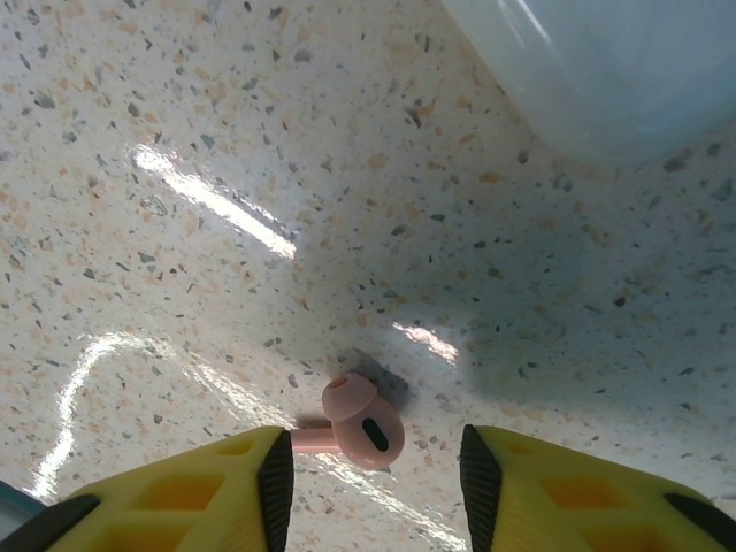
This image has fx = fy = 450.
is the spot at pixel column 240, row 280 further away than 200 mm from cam No
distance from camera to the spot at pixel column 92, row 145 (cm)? 10 cm
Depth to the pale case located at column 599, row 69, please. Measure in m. 0.06 m
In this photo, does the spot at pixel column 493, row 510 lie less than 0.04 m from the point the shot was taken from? No
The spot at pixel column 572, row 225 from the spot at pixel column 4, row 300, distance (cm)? 14 cm
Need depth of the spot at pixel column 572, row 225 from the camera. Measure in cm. 8 cm
